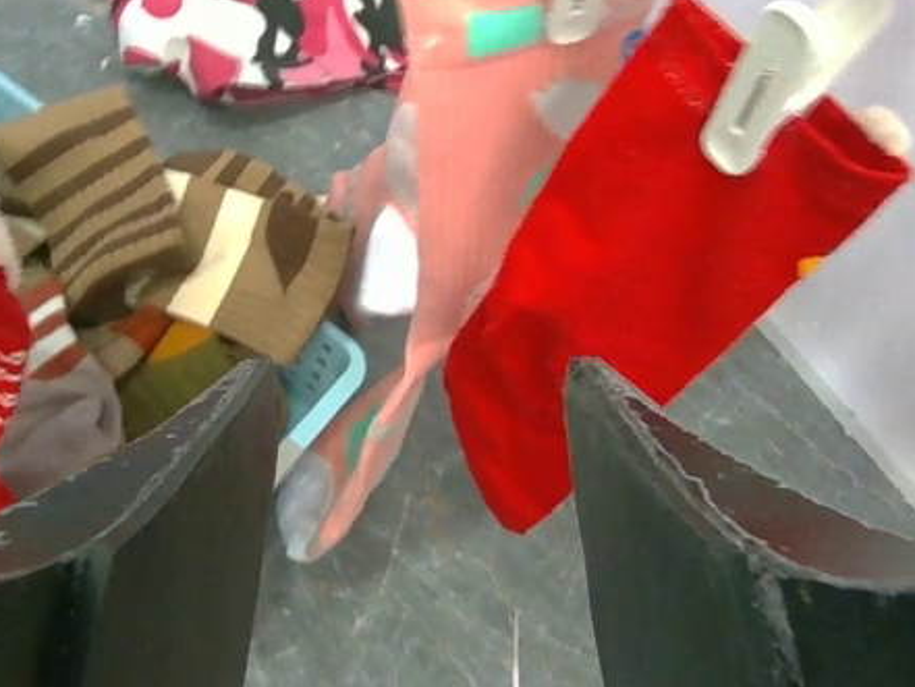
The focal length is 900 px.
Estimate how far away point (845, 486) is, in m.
0.612
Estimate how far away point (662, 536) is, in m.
0.089
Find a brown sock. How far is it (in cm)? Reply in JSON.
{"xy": [268, 241], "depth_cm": 43.7}
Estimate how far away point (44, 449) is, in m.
0.389
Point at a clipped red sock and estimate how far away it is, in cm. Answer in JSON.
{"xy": [658, 250], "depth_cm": 25.3}
